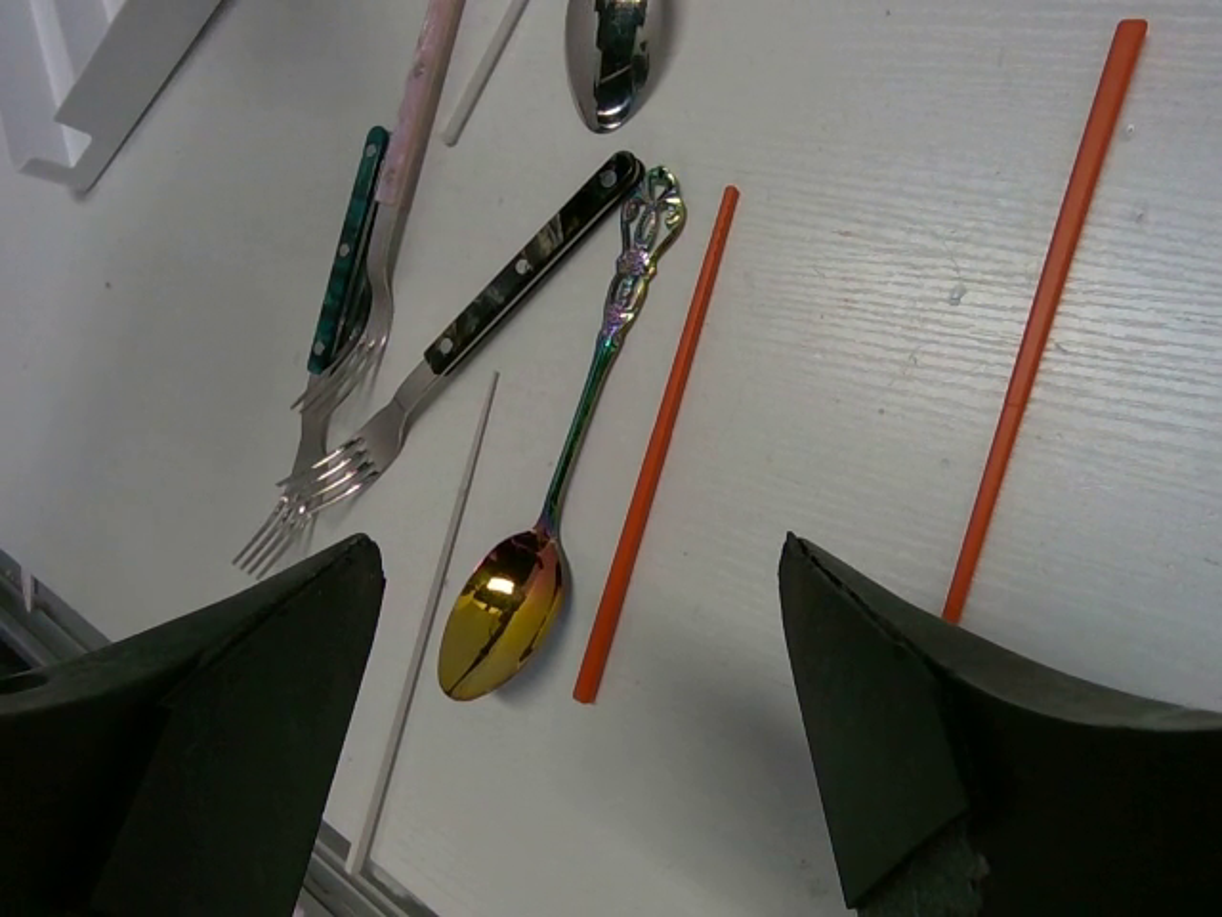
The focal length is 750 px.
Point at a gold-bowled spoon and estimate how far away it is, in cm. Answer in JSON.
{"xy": [510, 600], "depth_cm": 26.6}
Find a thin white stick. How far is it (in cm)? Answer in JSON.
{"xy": [358, 854], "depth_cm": 33.2}
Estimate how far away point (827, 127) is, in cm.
23.7
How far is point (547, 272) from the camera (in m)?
0.29
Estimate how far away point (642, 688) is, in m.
0.27
